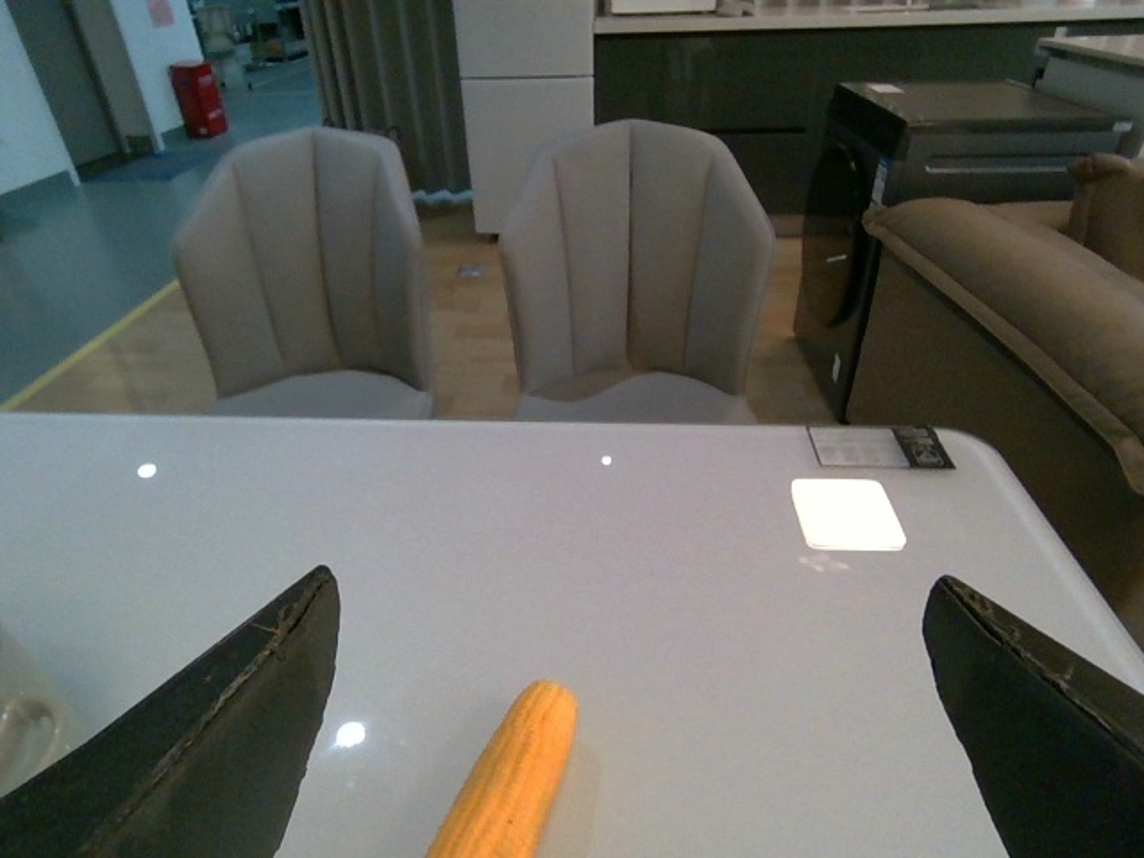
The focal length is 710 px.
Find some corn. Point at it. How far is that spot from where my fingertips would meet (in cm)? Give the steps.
Where the fingertips would meet: pixel (628, 597), depth ≈ 10.0 cm
Corn: pixel (504, 774), depth ≈ 38.4 cm
Forward = object depth - fingertip depth = 38.4 - 10.0 = 28.4 cm
Right of the fingertips ≈ -4.5 cm
Down from the fingertips ≈ 16.1 cm
Total distance = √(forward² + right² + down²) = √(28.4² + (-4.5)² + 16.1²) = 33.0 cm
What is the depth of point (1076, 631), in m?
0.546
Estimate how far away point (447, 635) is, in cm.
54.3
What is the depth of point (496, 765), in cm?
39.1
